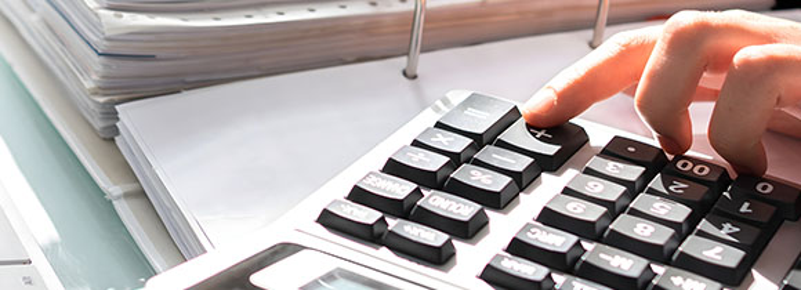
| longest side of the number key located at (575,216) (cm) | 1.7 |
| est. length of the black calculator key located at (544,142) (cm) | 2.4 |
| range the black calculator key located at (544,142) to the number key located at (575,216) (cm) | 4.2 |
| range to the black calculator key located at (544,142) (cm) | 43.1 |
